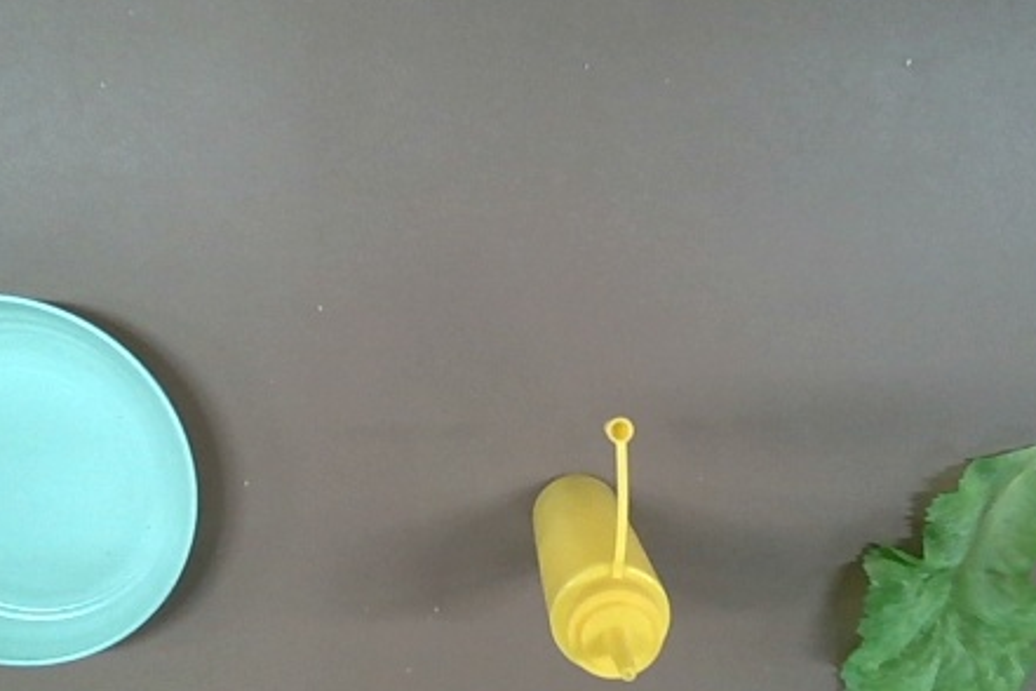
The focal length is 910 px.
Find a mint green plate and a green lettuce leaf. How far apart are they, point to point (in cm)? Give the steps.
Mint green plate: pixel (3, 459), depth ≈ 48.2 cm
Green lettuce leaf: pixel (957, 616), depth ≈ 50.3 cm
Difference across the image ≈ 52.7 cm
Depth difference = 50.3 - 48.2 = 2.1 cm
Distance = √(difference across the image² + depth difference²) = √(52.7² + 2.1²) = 52.7 cm
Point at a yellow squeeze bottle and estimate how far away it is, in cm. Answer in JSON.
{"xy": [607, 600], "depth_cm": 34.9}
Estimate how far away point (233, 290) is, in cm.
46.7
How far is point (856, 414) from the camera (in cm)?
48.5
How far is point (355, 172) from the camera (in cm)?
45.4
